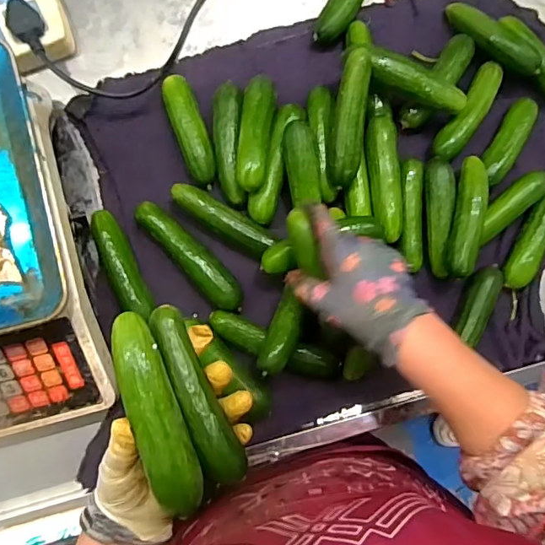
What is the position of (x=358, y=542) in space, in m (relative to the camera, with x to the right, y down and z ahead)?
(0.046, 0.142, 0.240)

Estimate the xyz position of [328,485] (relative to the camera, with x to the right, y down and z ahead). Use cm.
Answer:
(4.1, 15.2, 33.0)

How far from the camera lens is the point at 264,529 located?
11.22 inches

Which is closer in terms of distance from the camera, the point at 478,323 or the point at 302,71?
the point at 478,323

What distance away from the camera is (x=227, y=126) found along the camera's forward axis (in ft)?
1.61

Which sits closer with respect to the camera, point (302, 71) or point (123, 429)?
point (123, 429)

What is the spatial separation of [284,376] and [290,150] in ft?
0.75

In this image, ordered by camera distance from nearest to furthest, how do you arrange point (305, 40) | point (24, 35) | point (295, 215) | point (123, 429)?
point (123, 429), point (295, 215), point (24, 35), point (305, 40)

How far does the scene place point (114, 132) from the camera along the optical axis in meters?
0.51

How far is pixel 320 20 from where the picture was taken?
20.42 inches

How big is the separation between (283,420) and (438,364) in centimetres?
19.9

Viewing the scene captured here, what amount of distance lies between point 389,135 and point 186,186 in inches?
8.20

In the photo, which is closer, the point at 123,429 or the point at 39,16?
the point at 123,429

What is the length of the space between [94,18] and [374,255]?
392 millimetres

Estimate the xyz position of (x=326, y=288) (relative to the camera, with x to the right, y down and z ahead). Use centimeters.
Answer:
(4.7, 1.5, 39.7)

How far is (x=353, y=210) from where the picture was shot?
0.50m

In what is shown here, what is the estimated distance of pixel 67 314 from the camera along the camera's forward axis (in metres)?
0.42

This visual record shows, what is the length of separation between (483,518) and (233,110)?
16.82 inches

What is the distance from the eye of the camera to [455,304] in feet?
1.63

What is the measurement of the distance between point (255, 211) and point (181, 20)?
0.22 meters

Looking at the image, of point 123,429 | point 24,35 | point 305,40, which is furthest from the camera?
point 305,40

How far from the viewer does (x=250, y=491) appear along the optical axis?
37.7cm

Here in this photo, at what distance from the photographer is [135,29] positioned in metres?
0.53
